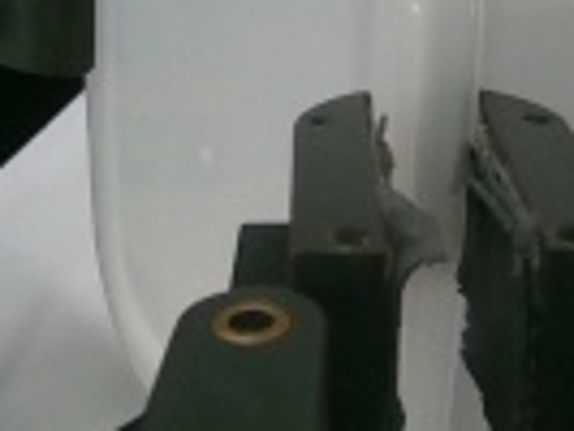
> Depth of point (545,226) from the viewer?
76 millimeters
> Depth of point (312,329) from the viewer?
68 millimeters
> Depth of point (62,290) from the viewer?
458 millimeters
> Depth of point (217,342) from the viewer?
67 millimeters
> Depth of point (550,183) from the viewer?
84 millimeters
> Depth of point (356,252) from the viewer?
75 millimeters
